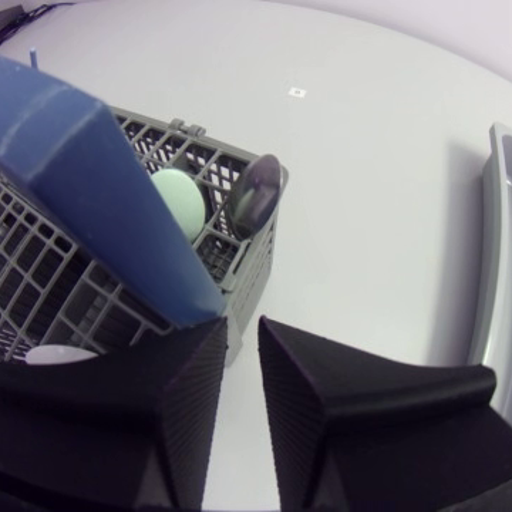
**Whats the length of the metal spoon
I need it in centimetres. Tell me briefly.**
Along its longest axis, the metal spoon measures 3.0 cm.

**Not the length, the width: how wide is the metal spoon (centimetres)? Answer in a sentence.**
The physical width of the metal spoon comes out to 1.7 cm.

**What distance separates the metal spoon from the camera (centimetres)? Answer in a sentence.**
The camera's distance to the metal spoon comes out to 10.8 cm.

